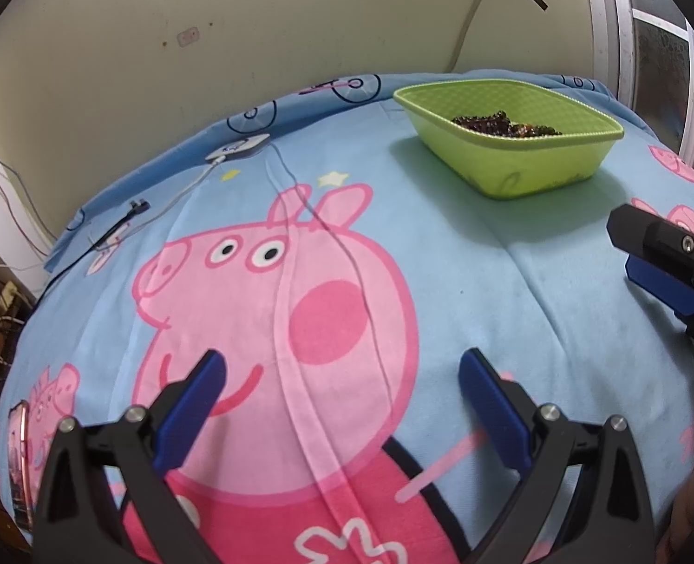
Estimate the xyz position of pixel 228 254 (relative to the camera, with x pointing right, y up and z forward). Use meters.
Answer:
(-0.087, 0.020, 0.198)

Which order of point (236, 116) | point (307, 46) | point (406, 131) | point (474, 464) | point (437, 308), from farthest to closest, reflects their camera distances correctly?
point (236, 116)
point (307, 46)
point (406, 131)
point (437, 308)
point (474, 464)

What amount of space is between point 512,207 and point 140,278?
30.4 centimetres

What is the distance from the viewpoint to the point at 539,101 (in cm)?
20.8

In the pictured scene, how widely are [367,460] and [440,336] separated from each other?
0.062 m

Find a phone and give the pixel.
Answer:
(17, 466)

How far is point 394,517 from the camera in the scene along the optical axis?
78 mm

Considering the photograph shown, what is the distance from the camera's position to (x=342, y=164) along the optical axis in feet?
0.810

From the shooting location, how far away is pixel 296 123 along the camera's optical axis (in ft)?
1.163

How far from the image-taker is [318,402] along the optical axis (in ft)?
0.378

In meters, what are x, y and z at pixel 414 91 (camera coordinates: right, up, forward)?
(0.068, 0.188, 0.232)

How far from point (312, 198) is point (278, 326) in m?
0.115

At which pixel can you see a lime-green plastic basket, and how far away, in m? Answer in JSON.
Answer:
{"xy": [522, 168], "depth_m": 0.141}

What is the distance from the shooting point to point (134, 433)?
5.3 cm

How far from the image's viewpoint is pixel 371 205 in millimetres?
195

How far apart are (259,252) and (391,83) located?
308 millimetres

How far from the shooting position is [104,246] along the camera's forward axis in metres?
0.294

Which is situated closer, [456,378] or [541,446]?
[541,446]

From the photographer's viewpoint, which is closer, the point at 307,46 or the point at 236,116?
the point at 307,46

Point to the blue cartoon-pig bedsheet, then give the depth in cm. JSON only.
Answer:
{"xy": [478, 271], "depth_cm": 13.8}
